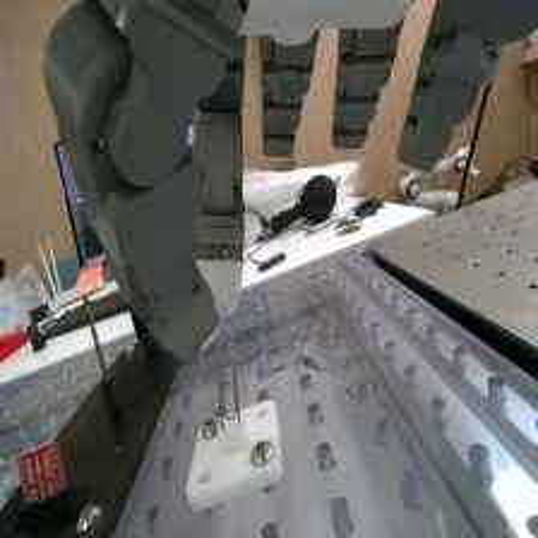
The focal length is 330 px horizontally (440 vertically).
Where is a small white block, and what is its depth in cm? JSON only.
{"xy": [222, 469], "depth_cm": 13.5}
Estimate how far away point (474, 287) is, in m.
0.213
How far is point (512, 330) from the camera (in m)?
0.163
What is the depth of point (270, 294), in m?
0.332
